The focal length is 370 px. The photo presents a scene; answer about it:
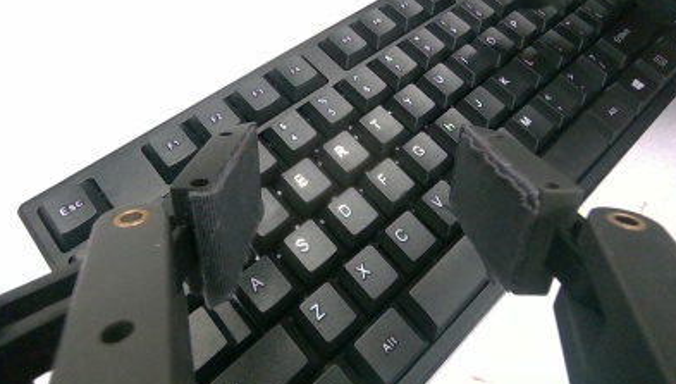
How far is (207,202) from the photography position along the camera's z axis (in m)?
0.074

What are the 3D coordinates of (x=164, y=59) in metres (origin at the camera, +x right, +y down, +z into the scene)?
(-0.082, -0.063, 0.174)

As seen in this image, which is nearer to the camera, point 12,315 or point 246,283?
point 12,315

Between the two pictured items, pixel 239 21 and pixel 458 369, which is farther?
pixel 239 21

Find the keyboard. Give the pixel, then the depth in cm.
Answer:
(381, 126), 14.4 cm

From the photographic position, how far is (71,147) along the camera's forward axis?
0.489 ft

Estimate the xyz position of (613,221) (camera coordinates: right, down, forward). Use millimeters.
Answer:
(48, 5, 66)

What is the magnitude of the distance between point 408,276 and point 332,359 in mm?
36

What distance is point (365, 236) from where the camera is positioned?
0.420 feet

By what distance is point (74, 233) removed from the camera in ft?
0.384

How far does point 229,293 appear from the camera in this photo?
0.084 meters

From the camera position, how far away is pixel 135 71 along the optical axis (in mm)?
169

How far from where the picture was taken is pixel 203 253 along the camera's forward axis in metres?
0.077

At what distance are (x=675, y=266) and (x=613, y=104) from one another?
13.7 centimetres

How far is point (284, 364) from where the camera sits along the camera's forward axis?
4.23 inches

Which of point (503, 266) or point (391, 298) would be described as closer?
point (503, 266)

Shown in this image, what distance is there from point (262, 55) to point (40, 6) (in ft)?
0.373

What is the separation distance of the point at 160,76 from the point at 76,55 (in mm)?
41
